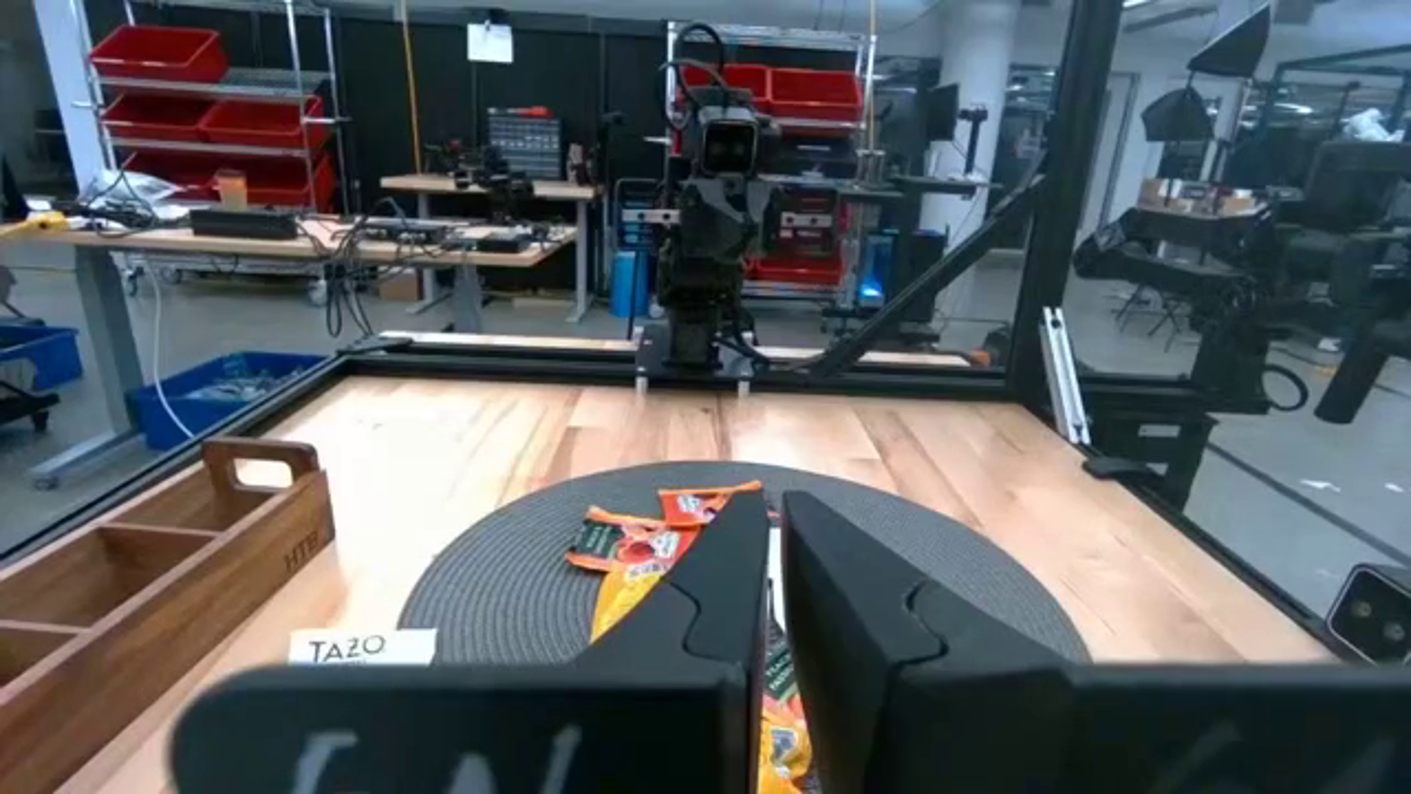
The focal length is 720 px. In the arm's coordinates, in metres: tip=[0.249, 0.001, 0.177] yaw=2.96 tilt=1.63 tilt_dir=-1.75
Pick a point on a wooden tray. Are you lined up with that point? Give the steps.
Wooden tray: at (84, 587)
Where the gripper would land if lowered straight down: below the picture
Gap right in the picture: about -0.313 m
Gap up in the picture: about 0.209 m
Picture right, in the arm's axes = (cos(yaw), sin(yaw)) = (cos(2.96), sin(2.96)) = (-0.984, 0.181)
Picture up, in the arm's axes = (-sin(yaw), cos(yaw)) = (-0.181, -0.984)
Move = gap right * picture right + gap up * picture up = -0.313 * (-0.984, 0.181) + 0.209 * (-0.181, -0.984) = (0.270, -0.262) m
Target = tip + move = (0.249, 0.001) + (0.270, -0.262) = (0.519, -0.261) m
Length of the move = sqrt(0.270^2 + (-0.262)^2) = 0.376 m
Lined up (within 0.02 m)? 0.376 >= 0.02, so no
